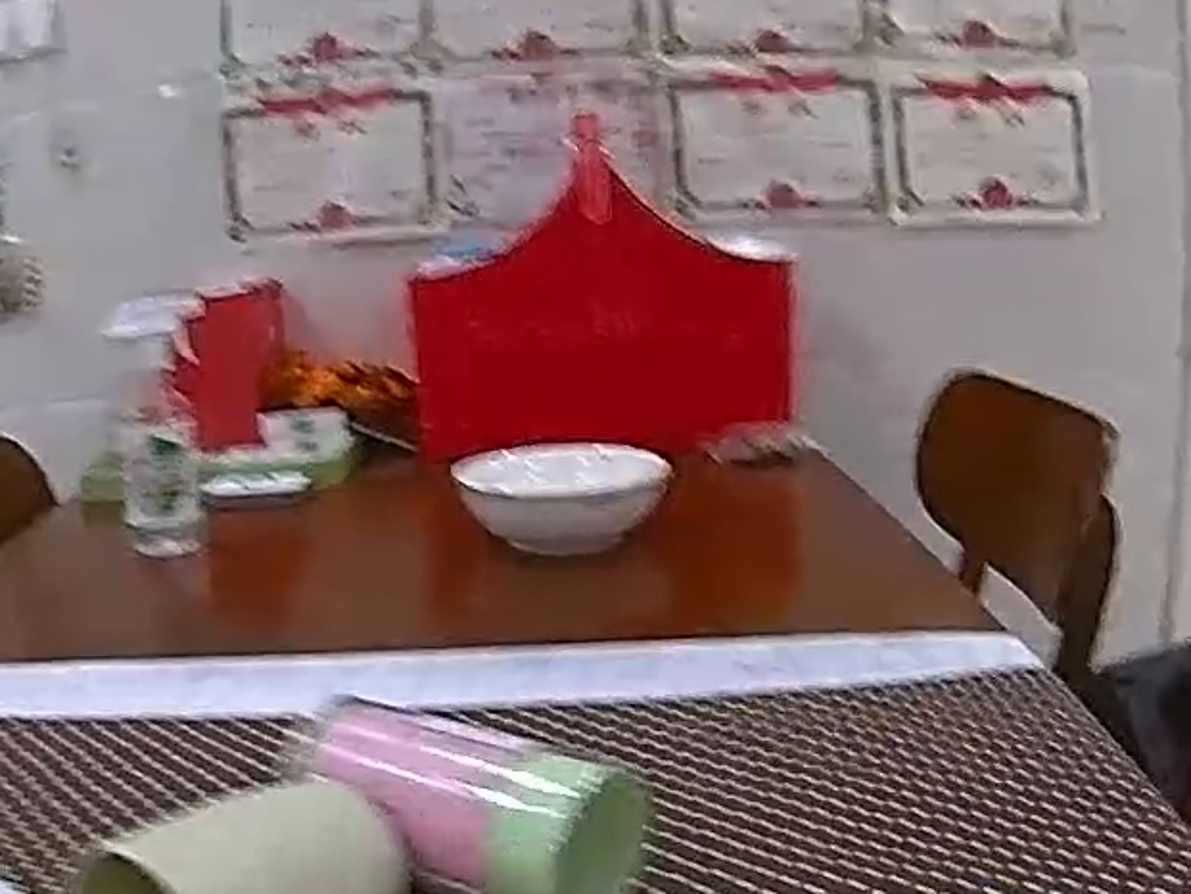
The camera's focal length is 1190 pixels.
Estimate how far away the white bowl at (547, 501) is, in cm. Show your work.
Physical size ~ 15.2 cm
Edge pixels: (463, 499), (658, 499)
Apparent size = 658 - 463 = 195 px
Depth = focal length * physical size / apparent size = 1190 * 15.2 / 195 = 92.8 cm
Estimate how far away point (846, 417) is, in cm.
146.3
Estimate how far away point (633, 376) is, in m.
1.256
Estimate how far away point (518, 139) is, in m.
1.369
